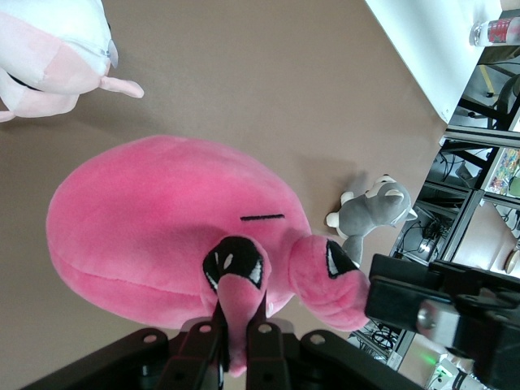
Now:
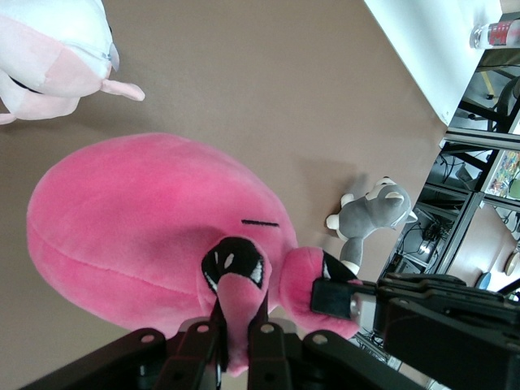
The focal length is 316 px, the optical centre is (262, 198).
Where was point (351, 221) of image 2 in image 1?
[351, 219]
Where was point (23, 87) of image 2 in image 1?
[22, 84]
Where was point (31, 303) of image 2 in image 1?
[31, 301]
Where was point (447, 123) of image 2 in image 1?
[447, 121]
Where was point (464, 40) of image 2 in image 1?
[464, 37]
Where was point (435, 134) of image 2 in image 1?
[434, 132]
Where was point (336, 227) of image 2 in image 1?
[336, 225]
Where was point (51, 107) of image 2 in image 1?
[50, 105]
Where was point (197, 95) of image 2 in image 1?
[196, 93]
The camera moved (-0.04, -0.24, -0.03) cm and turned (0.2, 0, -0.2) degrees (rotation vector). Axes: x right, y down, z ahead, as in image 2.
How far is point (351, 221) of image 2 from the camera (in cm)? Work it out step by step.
In image 1: (351, 219)
Lens distortion: small
With the camera's turn undone = (351, 219) rotated by (-0.2, 0, 0.2) degrees = (351, 220)
Shift in y = 220 - 221 = -1 px, too small to triangulate
Depth by eye ~ 77.9 cm
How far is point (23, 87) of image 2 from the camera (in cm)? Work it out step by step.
In image 1: (22, 84)
Lens distortion: small
With the camera's turn undone = (22, 84) rotated by (-0.2, 0, 0.2) degrees = (23, 84)
Shift in y = 84 - 87 = -3 px, too small to triangulate
Depth by eye ~ 31.8 cm
